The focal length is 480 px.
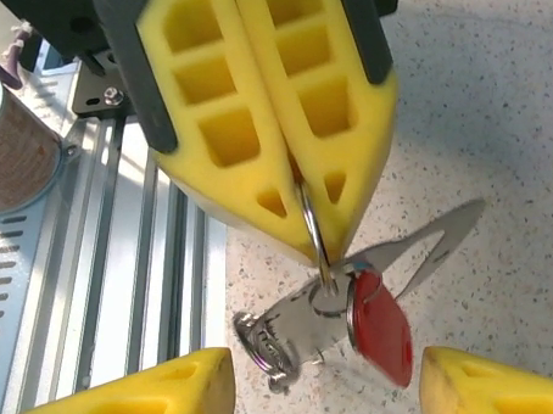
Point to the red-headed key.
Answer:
[379, 326]

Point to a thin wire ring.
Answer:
(311, 217)

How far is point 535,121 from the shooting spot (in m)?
0.30

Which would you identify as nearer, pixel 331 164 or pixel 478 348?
pixel 331 164

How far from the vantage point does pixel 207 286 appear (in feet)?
0.95

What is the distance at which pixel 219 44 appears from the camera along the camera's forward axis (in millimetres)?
93

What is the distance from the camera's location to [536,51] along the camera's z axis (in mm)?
321

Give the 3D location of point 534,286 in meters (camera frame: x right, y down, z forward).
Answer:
(0.141, 0.044, 0.250)

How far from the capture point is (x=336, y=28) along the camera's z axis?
0.303 feet

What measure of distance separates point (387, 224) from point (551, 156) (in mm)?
113

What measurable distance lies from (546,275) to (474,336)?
0.05 metres

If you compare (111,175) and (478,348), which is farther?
(111,175)

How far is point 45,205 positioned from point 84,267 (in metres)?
0.06

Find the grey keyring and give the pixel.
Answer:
[284, 339]

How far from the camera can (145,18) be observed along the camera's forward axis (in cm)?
9.5

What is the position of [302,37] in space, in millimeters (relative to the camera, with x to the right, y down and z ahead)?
(5, -34, 93)

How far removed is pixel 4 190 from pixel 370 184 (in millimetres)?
295

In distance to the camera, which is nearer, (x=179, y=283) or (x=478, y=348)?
(x=478, y=348)

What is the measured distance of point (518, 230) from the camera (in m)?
0.27

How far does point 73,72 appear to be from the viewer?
397mm
